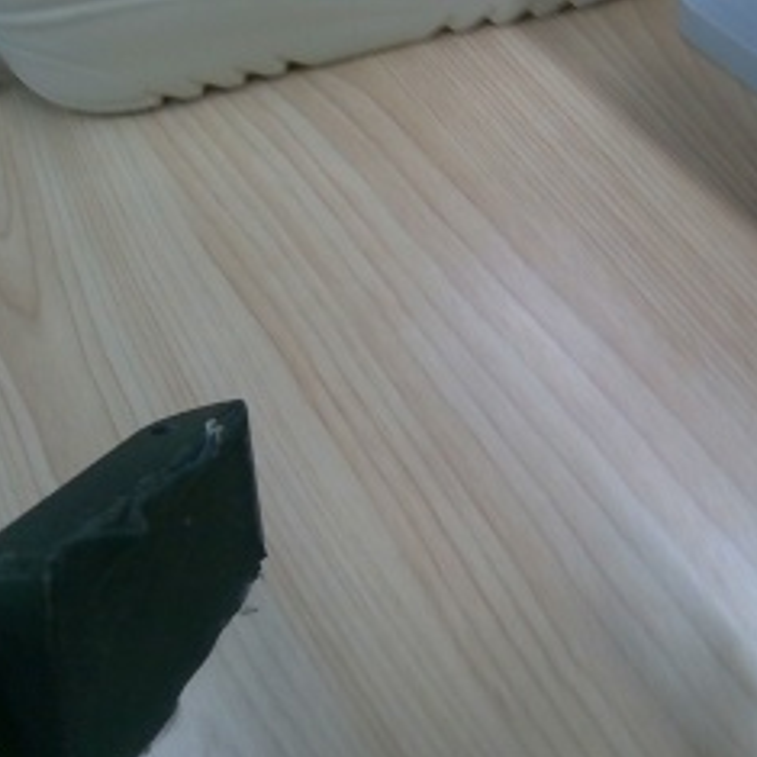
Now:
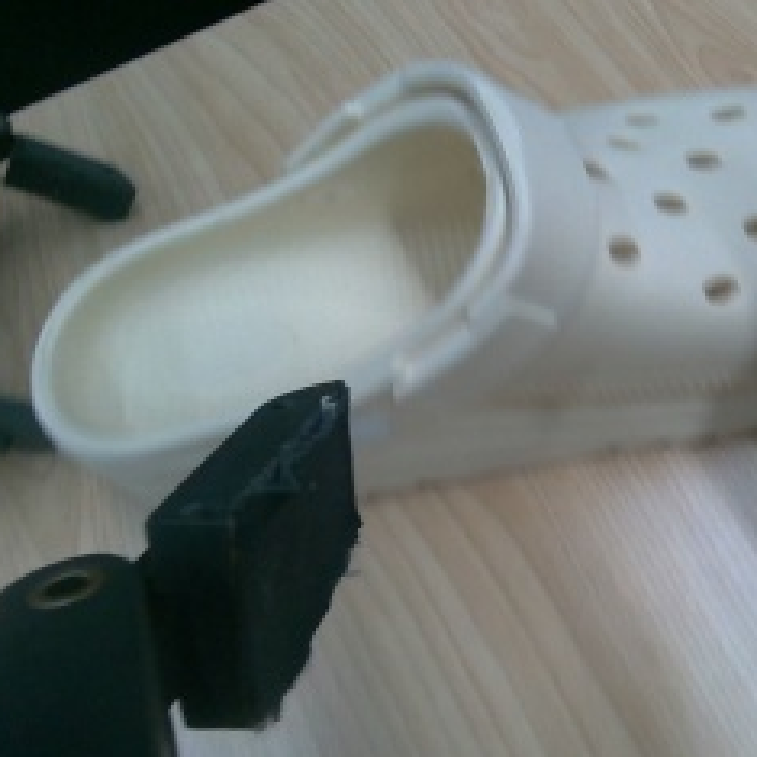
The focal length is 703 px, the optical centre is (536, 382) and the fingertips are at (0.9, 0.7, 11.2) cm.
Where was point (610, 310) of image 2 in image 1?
out of view
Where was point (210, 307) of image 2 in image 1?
out of view
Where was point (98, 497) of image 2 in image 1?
[1, 108]
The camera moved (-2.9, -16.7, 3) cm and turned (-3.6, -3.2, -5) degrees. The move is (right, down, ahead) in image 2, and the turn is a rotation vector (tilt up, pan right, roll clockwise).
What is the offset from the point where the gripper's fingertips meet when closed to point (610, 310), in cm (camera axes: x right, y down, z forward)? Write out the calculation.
Match in image 1: out of view, so can't triangulate
Depth: about 17.7 cm
Right of the camera = (x - centre x) * depth / focal length = (610 - 536) * 17.7 / 703 = 1.9 cm
Down from the camera = (y - centre y) * depth / focal length = (310 - 382) * 17.7 / 703 = -1.8 cm
Offset = (right, down, depth) - fingertips = (1.9, -1.8, 17.7) - (0.9, 0.7, 11.2) = (1.0, -2.5, 6.5) cm
Between the fingers? no
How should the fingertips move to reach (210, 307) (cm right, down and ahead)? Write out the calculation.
Match in image 1: out of view, so can't triangulate
Depth: about 21.0 cm
Right of the camera = (x - centre x) * depth / focal length = (210 - 536) * 21.0 / 703 = -9.7 cm
Down from the camera = (y - centre y) * depth / focal length = (307 - 382) * 21.0 / 703 = -2.2 cm
Offset = (right, down, depth) - fingertips = (-9.7, -2.2, 21.0) - (0.9, 0.7, 11.2) = (-10.6, -2.9, 9.8) cm
Between the fingers? no
